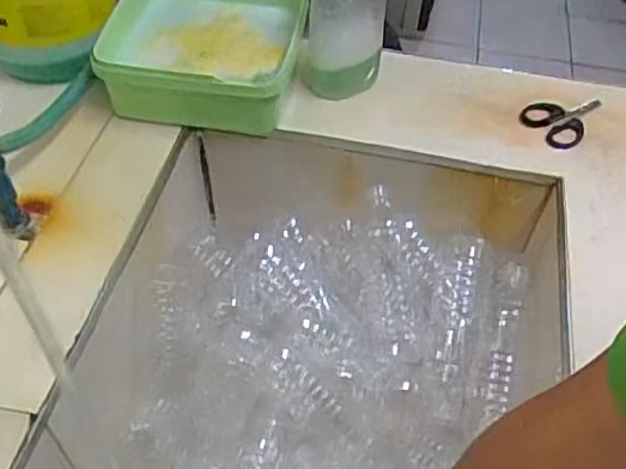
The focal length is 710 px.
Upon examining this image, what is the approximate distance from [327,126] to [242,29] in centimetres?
15.3

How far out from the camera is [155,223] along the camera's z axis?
72.3cm

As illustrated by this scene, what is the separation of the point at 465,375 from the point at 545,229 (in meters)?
0.168

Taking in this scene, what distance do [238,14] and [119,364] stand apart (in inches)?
15.22

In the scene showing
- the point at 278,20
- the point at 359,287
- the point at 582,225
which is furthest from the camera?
the point at 278,20

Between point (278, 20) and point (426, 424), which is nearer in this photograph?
point (426, 424)

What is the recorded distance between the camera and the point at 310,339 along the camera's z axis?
2.288 ft

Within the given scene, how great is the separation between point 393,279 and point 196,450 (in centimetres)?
24.9

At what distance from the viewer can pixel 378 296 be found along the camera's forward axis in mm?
707

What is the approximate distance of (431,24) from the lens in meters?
2.232

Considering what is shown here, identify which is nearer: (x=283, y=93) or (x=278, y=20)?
(x=283, y=93)

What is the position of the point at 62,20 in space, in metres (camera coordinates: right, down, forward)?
(-0.241, -0.208, 0.706)

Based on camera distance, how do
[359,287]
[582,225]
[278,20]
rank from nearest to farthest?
[582,225] → [359,287] → [278,20]

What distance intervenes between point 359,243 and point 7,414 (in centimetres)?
35.4

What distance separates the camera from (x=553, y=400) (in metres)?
0.344

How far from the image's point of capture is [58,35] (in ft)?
2.336

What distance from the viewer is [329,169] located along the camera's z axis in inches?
29.79

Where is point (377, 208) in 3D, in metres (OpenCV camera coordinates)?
(0.067, -0.026, 0.710)

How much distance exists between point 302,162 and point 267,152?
3.8 cm

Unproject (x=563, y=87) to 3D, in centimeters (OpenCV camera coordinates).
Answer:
(28.5, -16.6, 78.1)

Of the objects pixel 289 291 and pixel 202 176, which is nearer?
pixel 289 291

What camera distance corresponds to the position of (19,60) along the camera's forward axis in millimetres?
731

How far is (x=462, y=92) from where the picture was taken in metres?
0.775
